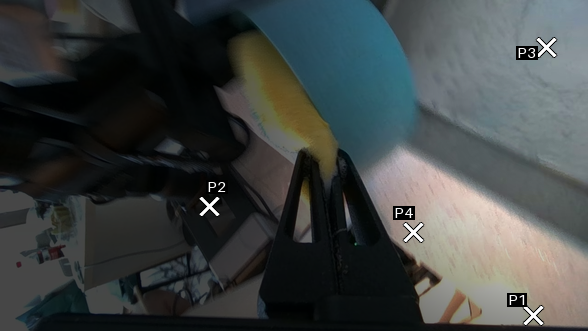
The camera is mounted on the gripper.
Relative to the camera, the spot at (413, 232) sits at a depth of thirty-two centimetres.
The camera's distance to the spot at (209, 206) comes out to fifty-seven centimetres.
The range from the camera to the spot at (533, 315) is twenty-six centimetres.
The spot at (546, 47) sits thirty-eight centimetres from the camera.
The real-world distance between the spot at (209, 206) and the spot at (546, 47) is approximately fifty-eight centimetres.
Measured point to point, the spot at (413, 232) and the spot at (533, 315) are twelve centimetres apart.
